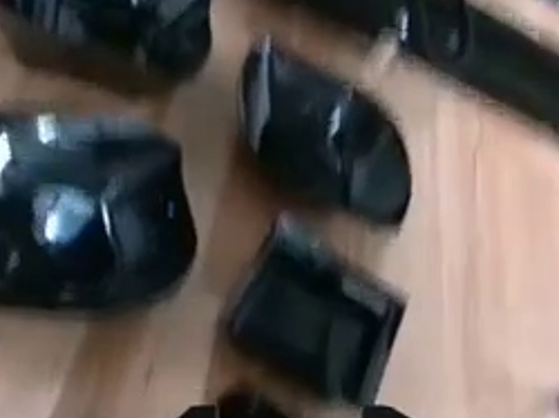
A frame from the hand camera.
What gripper opening do I need for the small square plate at (314, 309) in mm?
Answer: approximately 58mm
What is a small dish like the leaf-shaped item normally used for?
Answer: It is normally used for serving small amounts of food or sauce.
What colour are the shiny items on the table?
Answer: The shiny items are black.
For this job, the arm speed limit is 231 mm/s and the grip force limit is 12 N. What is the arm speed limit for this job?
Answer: 231 mm/s
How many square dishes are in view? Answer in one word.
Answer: One
